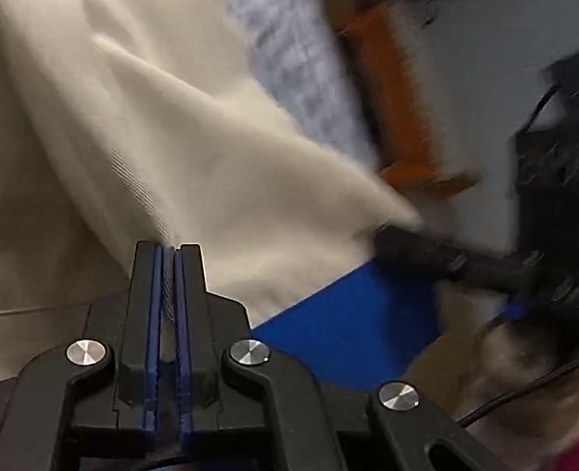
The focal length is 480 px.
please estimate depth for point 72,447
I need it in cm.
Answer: It's 6.7 cm away.
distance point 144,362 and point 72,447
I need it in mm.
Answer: My estimate is 21 mm.
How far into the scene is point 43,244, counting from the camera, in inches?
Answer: The depth is 6.0 in.
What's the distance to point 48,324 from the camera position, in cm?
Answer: It's 15.0 cm away.
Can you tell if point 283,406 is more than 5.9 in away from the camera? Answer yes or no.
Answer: No.
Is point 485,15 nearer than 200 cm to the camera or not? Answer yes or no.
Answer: No.
